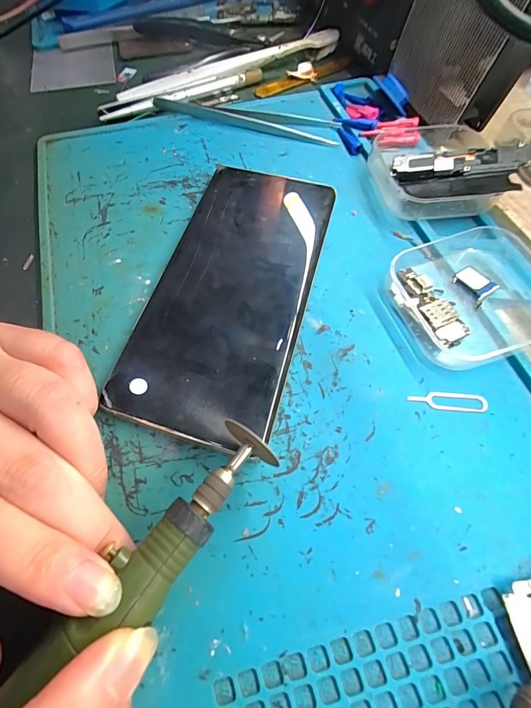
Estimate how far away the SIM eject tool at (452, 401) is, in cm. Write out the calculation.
Edge pixels: (406, 399), (488, 404)
Actual span across the view: about 3.6 cm
Span in the image = sqrt((488 - 406)^2 + (404 - 399)^2) = 82 px
Focal length: about 350 px
Distance from the camera = focal length * actual span / span in the image = 350 * 3.6 / 82 = 15.4 cm
